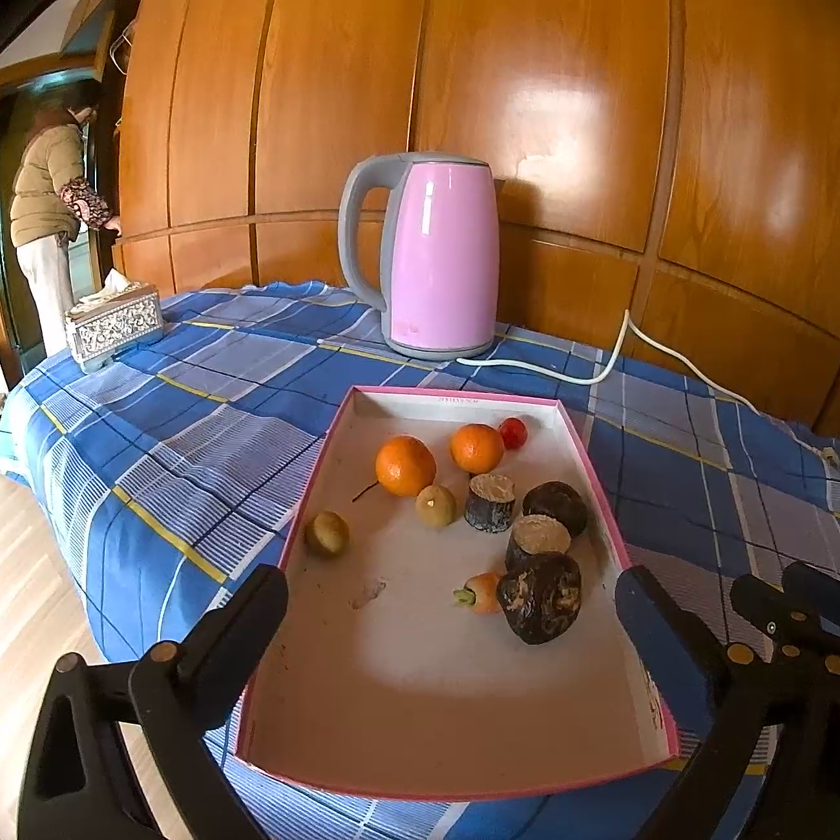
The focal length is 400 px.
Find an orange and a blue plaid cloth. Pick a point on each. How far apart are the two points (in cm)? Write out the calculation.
Orange: at (405, 464), depth ≈ 25.3 cm
Blue plaid cloth: at (168, 464), depth ≈ 27.8 cm
Gap in the image plane ≈ 21.3 cm
Depth gap = 27.8 − 25.3 = 2.5 cm
Straight-line distance = √(gap in the image plane² + depth gap²) = √(21.3² + 2.5²) = 21.4 cm
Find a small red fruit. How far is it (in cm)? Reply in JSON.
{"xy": [512, 430], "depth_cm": 31.8}
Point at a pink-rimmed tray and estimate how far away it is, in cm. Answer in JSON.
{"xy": [383, 689], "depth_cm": 16.5}
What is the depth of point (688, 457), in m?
0.360
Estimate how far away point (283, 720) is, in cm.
14.3
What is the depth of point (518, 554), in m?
0.212
